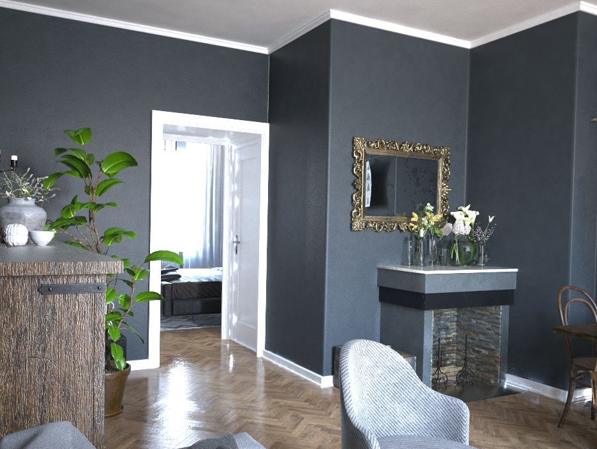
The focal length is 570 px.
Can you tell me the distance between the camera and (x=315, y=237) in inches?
186

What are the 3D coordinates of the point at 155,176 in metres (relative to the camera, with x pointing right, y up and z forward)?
(-1.26, 0.42, 5.01)

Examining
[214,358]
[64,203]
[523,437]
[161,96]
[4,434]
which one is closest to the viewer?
[4,434]

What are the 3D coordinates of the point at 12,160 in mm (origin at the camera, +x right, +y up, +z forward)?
(-1254, 281, 2487)

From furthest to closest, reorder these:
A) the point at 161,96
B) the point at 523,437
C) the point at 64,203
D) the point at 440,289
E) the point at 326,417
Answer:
the point at 161,96 > the point at 64,203 > the point at 440,289 > the point at 326,417 > the point at 523,437

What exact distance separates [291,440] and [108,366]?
1365 mm

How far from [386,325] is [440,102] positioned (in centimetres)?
205

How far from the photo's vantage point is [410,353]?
4.48 m

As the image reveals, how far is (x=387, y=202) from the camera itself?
4840 mm

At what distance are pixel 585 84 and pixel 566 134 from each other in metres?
0.40

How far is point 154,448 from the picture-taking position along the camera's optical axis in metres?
3.21

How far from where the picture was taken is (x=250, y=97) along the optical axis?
5486 millimetres

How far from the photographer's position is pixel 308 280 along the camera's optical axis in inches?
190

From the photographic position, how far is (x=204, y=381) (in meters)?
4.61

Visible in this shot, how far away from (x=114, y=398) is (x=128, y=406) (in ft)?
0.79

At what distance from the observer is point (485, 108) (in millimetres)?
5119

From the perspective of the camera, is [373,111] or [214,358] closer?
[373,111]

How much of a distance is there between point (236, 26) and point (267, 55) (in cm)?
66

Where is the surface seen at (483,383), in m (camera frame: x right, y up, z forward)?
(1.55, -1.33, 4.76)

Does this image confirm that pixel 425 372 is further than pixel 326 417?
Yes

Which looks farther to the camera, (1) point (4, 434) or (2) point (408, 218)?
(2) point (408, 218)

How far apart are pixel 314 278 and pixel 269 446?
1691mm

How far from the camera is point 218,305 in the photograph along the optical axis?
282 inches
